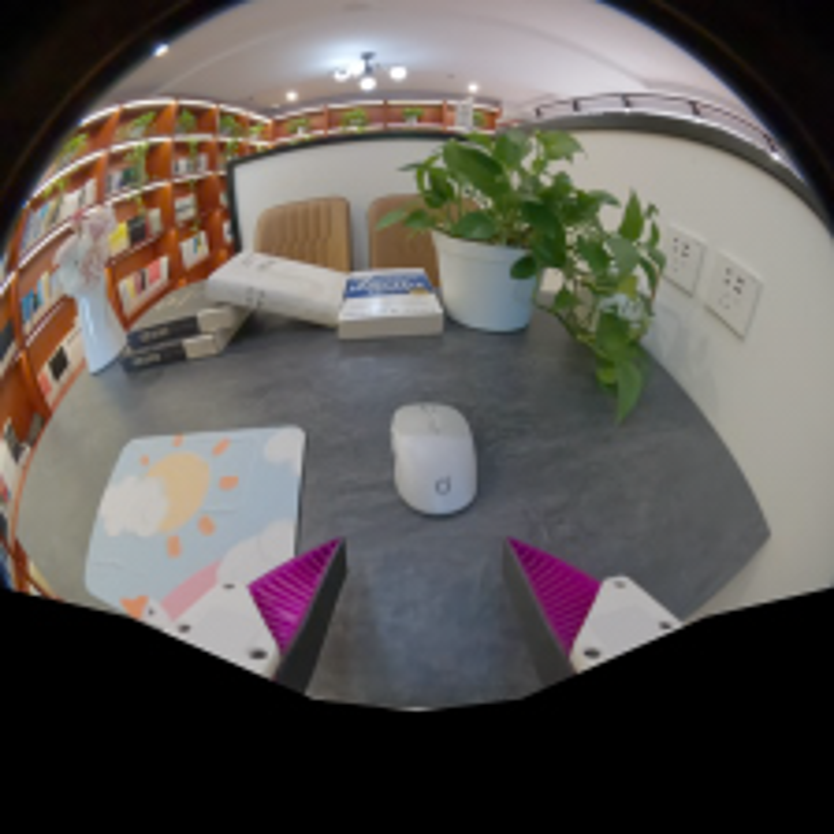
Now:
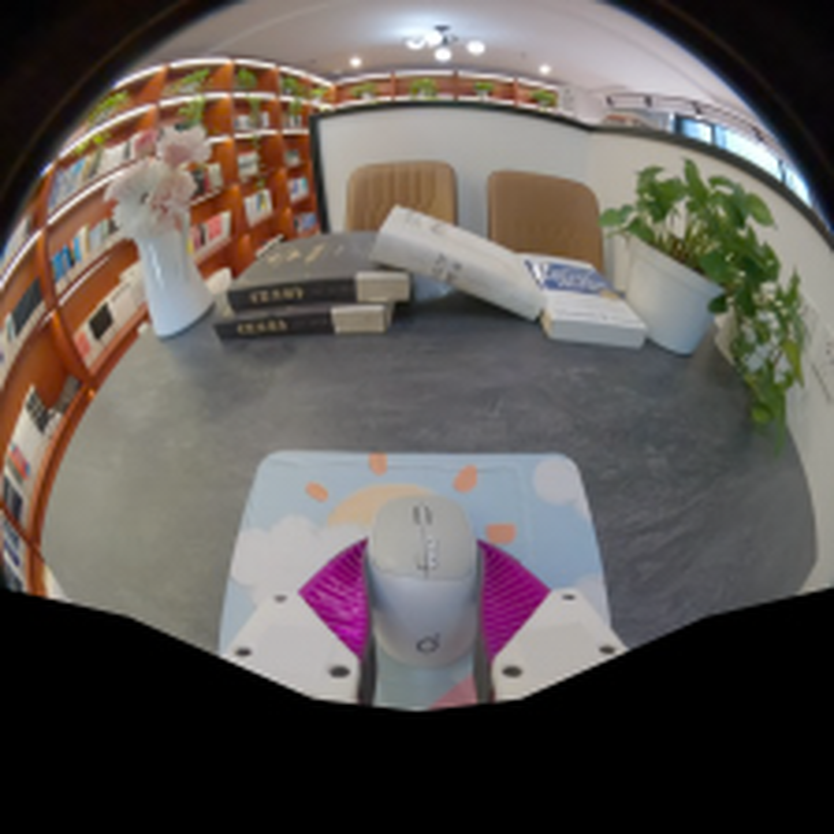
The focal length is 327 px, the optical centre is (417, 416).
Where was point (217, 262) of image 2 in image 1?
hidden
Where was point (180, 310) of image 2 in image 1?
[104, 351]
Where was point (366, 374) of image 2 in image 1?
[194, 385]
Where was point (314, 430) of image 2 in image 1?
[154, 424]
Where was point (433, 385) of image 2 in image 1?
[230, 387]
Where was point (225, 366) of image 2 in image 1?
[123, 390]
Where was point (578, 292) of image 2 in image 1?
[387, 294]
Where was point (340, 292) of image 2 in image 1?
[189, 327]
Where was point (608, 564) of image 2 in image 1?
[308, 513]
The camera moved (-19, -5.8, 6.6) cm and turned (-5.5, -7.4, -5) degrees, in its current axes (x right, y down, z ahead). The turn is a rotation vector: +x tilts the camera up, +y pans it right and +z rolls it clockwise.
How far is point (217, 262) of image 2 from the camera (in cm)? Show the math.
In image 1: hidden, so can't triangulate
Depth by eye ≈ 192.2 cm
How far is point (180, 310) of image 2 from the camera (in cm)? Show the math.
In image 1: (104, 351)
Lens distortion: too large to triangulate
Depth by eye ≈ 40.2 cm
